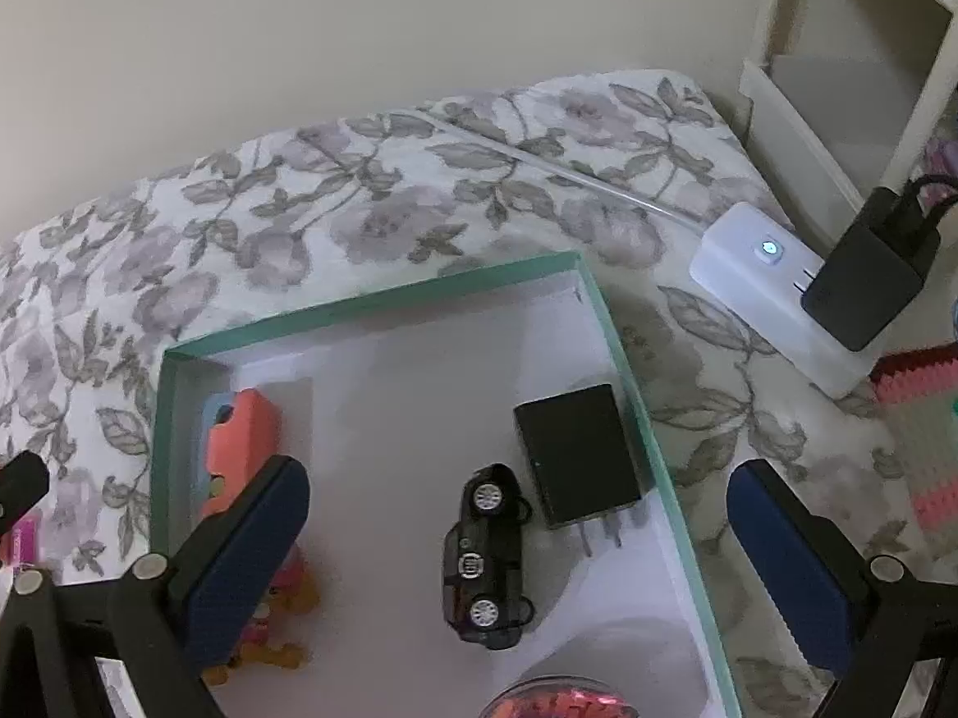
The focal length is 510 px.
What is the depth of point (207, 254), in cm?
30.5
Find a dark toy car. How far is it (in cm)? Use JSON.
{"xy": [484, 601], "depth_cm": 15.8}
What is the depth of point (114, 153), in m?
0.35
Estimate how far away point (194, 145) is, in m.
0.37
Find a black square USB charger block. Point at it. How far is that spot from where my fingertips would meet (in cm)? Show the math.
Where the fingertips would meet: at (517, 450), depth ≈ 12.9 cm
Black square USB charger block: at (575, 442), depth ≈ 19.6 cm
Forward = object depth - fingertip depth = 19.6 - 12.9 = 6.7 cm
Right of the fingertips ≈ 2.4 cm
Down from the fingertips ≈ 1.6 cm
Distance = sqrt(forward^2 + right^2 + down^2) = sqrt(6.7^2 + 2.4^2 + 1.6^2) = 7.3 cm
